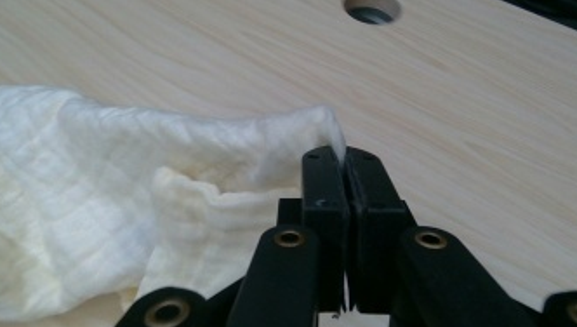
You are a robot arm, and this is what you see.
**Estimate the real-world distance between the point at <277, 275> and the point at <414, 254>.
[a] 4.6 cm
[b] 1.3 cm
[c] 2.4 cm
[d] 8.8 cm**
c

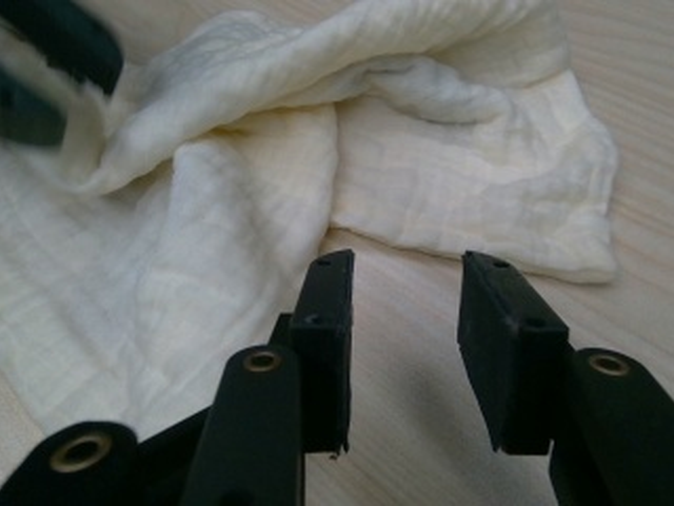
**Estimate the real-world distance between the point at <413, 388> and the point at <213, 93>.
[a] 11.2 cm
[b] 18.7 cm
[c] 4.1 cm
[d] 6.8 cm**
a

